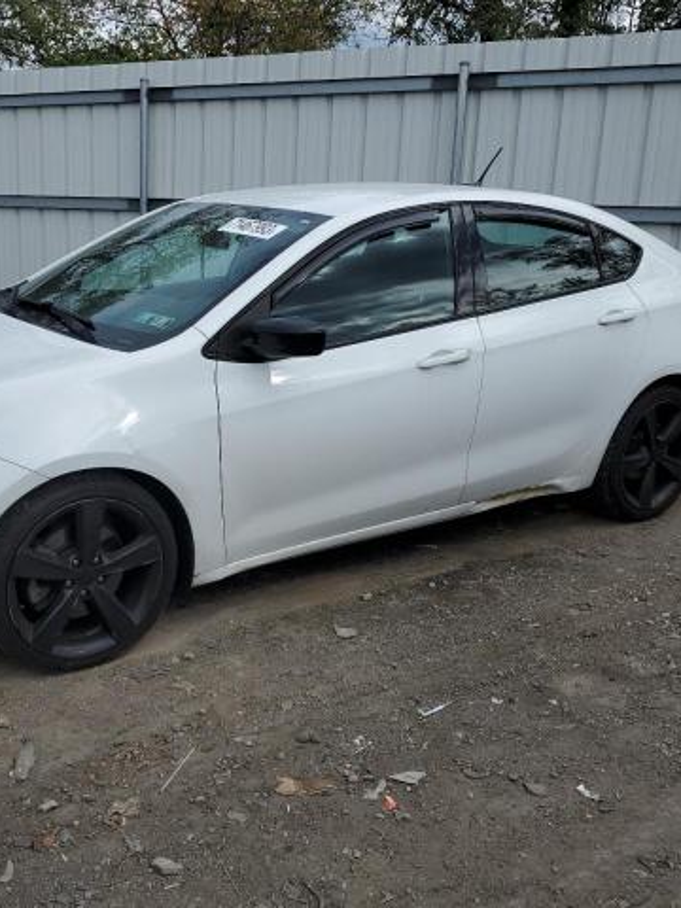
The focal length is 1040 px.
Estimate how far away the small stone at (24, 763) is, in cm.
305.3
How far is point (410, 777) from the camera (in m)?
2.990
